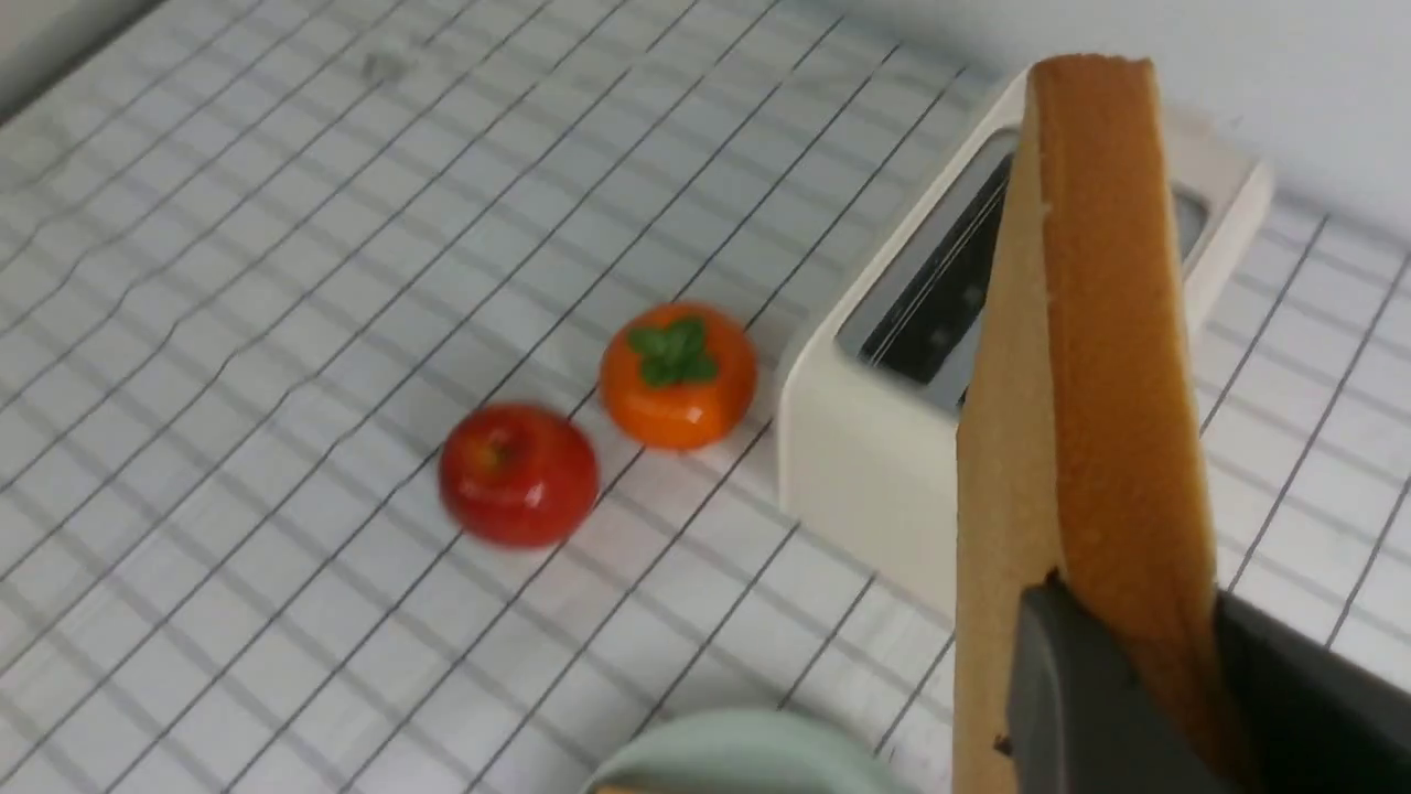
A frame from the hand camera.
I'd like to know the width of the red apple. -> About 3.1 inches
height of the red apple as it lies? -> About 2.8 inches
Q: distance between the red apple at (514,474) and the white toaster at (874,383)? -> About 7.7 inches
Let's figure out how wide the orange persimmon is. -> About 3.3 inches
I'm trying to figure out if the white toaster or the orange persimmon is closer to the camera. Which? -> The white toaster
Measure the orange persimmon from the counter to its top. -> About 2.3 inches
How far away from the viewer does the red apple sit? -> About 19.1 inches
